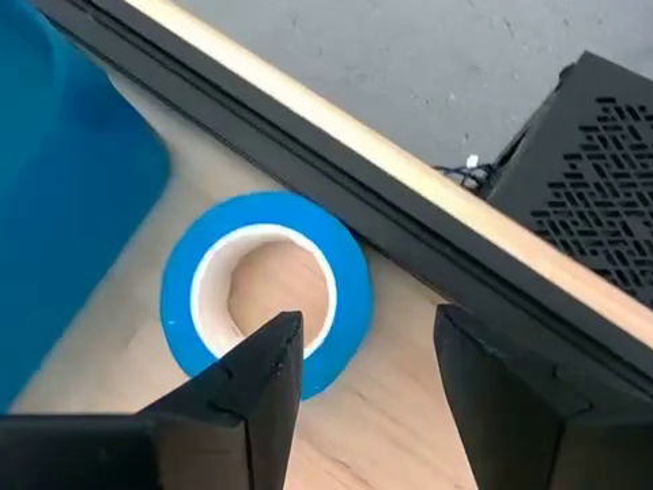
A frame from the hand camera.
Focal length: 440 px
what is distance of the point at (581,276) to the camera
Answer in cm. 11.8
the camera and the point at (453,215) less than 30 cm apart? Reply YES or NO. YES.
Find the real distance, not the image one, between the point at (249,155) and the point at (574,389). Answer in cm. 10.5
Report the depth value at the point at (574,389). Answer in cm. 6.4
